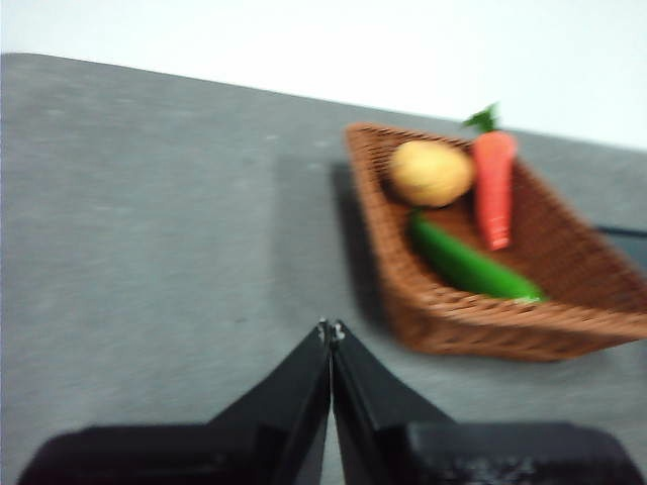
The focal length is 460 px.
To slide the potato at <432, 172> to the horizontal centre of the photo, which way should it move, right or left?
Left.

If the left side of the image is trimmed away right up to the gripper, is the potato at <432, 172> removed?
No.

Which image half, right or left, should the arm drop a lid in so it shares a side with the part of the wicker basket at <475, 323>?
Right.

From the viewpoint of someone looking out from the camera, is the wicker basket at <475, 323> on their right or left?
Right.

